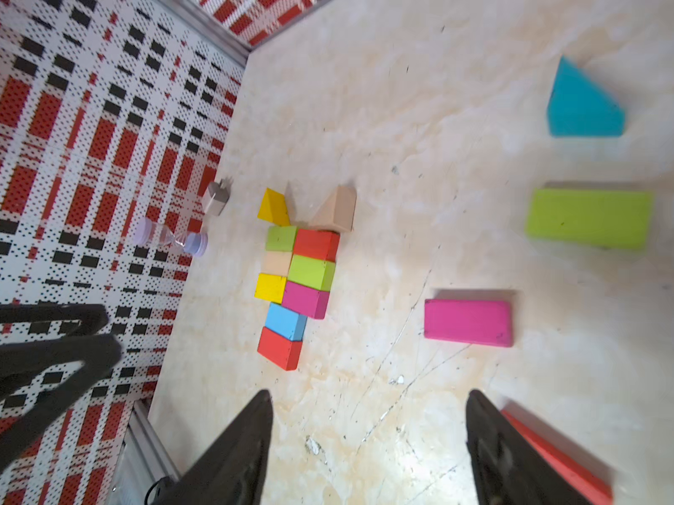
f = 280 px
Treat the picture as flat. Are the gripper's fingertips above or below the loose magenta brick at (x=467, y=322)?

Below

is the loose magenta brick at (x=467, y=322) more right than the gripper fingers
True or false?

True

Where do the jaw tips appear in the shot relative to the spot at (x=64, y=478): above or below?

Above

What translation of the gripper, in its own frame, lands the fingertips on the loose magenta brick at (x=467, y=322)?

Right: 7.2 centimeters / down: 4.6 centimeters / forward: 9.6 centimeters

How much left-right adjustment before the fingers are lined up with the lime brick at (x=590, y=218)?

Right: 13.5 centimeters

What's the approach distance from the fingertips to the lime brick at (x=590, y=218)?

9.9 centimeters

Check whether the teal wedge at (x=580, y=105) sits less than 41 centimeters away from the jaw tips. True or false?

True

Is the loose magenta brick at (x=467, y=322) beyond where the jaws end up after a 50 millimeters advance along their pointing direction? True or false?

True

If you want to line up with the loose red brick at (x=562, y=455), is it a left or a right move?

Right

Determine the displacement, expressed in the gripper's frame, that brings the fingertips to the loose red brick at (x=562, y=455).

Right: 11.3 centimeters / down: 8.4 centimeters / forward: 3.4 centimeters

